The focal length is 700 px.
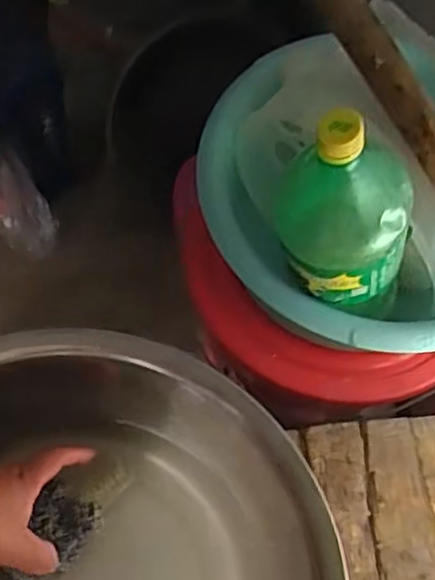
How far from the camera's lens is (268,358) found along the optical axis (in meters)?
0.77

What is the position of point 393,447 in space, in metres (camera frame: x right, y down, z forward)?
(0.153, 0.139, 0.610)

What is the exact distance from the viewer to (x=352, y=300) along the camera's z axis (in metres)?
0.62

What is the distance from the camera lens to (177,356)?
0.52 meters

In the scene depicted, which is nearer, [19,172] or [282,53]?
[282,53]

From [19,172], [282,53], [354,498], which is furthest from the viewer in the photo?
[19,172]

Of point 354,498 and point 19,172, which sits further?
point 19,172

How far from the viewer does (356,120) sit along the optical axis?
1.543 ft

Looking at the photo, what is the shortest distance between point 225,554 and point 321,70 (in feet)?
1.52

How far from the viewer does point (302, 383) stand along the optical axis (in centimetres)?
76.5

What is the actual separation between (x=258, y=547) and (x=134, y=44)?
1.06 meters

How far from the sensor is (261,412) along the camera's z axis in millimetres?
506

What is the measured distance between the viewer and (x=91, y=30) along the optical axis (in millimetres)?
1299

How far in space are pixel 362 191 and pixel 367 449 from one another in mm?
226

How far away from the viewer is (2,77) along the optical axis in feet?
3.97

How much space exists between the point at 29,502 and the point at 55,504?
0.04 metres

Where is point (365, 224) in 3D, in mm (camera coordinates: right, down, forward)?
(107, -45, 533)

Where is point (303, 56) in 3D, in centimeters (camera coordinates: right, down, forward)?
(8.2, -22.4, 73.1)

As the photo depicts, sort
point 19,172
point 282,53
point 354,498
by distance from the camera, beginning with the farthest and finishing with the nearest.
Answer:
1. point 19,172
2. point 282,53
3. point 354,498

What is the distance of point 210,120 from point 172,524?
0.40 metres

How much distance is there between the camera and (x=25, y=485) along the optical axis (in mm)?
477

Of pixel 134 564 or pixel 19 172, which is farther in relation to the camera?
pixel 19 172

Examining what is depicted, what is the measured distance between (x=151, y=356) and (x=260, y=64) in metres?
0.37
